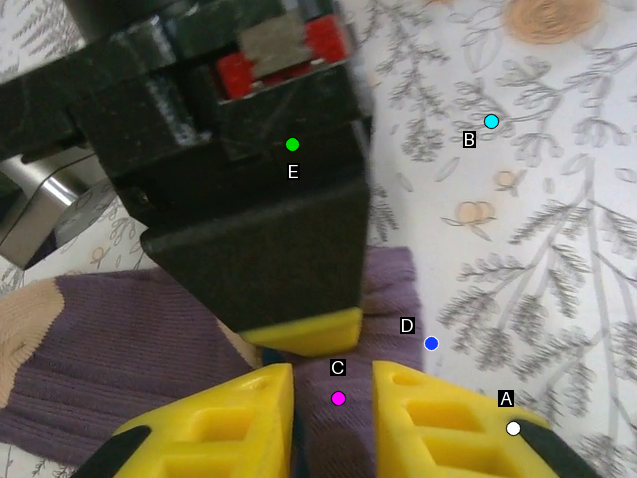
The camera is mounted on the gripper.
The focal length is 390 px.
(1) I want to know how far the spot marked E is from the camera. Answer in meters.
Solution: Approximately 0.084 metres.
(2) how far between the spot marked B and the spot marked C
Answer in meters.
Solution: Approximately 0.130 metres.
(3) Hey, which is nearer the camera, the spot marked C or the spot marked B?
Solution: The spot marked C.
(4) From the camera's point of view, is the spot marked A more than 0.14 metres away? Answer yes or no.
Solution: No.
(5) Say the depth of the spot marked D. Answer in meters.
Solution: Approximately 0.143 metres.
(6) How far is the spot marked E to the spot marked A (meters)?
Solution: Approximately 0.066 metres.
